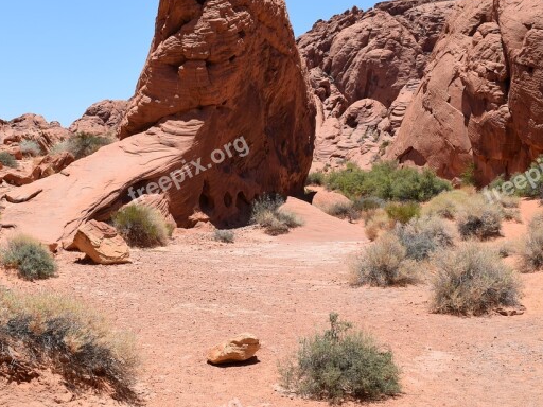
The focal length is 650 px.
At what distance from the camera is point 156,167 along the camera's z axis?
16.0 meters

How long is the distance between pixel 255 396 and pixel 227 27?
43.3 ft

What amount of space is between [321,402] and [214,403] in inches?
37.5

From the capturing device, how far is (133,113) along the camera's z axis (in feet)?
58.4

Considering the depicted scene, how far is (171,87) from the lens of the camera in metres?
17.4

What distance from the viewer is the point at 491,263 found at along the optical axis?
9.61m

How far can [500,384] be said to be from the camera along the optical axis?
6.33 metres

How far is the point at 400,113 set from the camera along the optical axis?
1922 inches

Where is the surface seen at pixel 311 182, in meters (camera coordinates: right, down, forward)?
(2.01, -1.06, 33.43)

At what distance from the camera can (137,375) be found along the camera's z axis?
6093mm

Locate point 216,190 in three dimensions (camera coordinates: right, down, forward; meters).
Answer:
(-1.54, -0.37, 18.04)

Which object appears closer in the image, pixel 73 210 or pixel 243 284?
pixel 243 284

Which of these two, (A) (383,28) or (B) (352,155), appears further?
(A) (383,28)

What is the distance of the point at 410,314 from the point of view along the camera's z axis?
29.9ft

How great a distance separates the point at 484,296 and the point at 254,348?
3.84 m

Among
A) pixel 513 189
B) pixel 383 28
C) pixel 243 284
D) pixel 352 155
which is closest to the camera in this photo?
pixel 243 284

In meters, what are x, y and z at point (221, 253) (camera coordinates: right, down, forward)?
(-1.11, 1.11, 14.17)

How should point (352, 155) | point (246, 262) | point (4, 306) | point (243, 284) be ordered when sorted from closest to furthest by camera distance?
point (4, 306)
point (243, 284)
point (246, 262)
point (352, 155)

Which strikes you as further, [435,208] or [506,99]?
[506,99]

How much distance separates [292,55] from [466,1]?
1242 cm

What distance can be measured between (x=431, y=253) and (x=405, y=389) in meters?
6.38

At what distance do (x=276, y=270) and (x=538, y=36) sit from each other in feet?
51.6

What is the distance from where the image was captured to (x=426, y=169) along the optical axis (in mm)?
27611
